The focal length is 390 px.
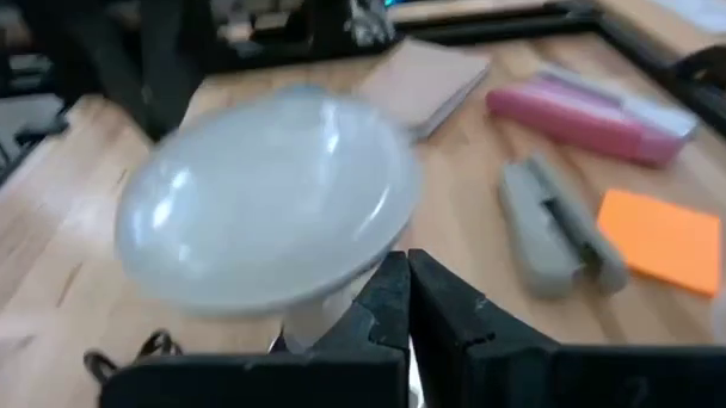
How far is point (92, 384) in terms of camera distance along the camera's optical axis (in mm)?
247

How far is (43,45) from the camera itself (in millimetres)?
164

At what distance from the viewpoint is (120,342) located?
0.266m

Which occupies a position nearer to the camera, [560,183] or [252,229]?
[252,229]

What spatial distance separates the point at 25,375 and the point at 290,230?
0.260 m

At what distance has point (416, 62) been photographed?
47.6cm

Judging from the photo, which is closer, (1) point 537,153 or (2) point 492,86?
(1) point 537,153

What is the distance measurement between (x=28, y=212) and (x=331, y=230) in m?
0.394

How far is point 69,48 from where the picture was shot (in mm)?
164

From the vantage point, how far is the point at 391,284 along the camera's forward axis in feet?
0.267

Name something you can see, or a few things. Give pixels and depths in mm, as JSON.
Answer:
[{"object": "dome", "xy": [269, 214], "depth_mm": 128}]

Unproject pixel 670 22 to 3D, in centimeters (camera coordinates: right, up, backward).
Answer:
(43.1, 25.5, -53.2)

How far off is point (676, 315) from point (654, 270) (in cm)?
3.1

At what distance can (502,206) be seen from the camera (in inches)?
12.49

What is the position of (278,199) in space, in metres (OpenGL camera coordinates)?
(-0.028, 0.001, -0.132)

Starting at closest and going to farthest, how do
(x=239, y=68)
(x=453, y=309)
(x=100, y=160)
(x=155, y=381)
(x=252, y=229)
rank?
(x=155, y=381) < (x=453, y=309) < (x=252, y=229) < (x=100, y=160) < (x=239, y=68)

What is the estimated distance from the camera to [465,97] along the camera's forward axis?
0.432 meters

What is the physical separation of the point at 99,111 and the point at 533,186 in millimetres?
517
